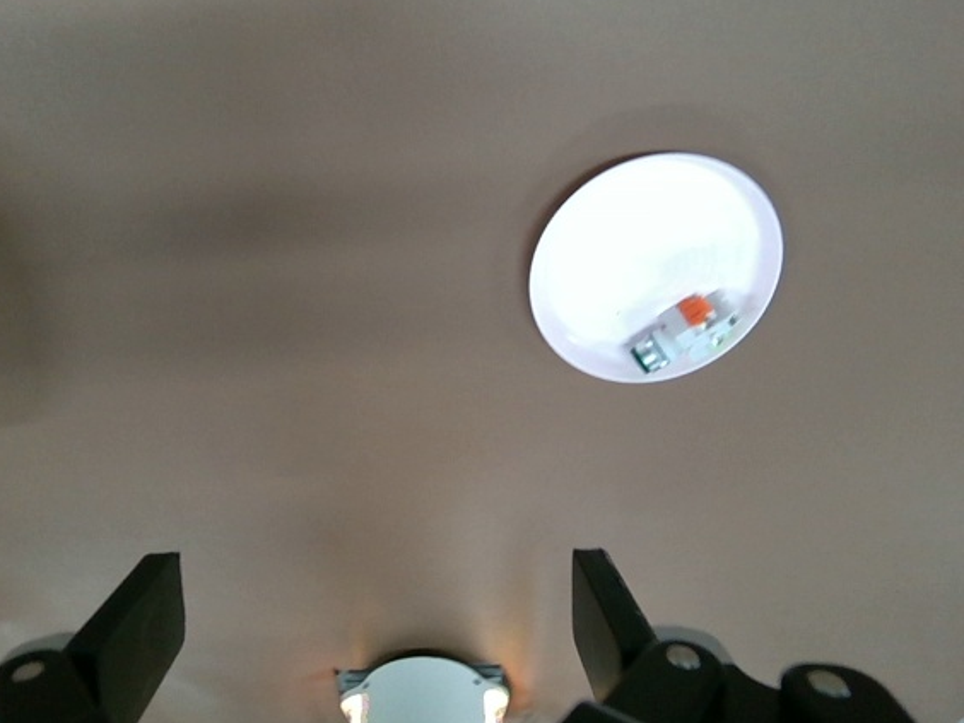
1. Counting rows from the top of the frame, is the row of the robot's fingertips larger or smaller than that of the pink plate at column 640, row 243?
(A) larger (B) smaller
A
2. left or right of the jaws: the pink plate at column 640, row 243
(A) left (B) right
B
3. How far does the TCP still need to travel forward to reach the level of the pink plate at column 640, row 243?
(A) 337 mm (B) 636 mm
A
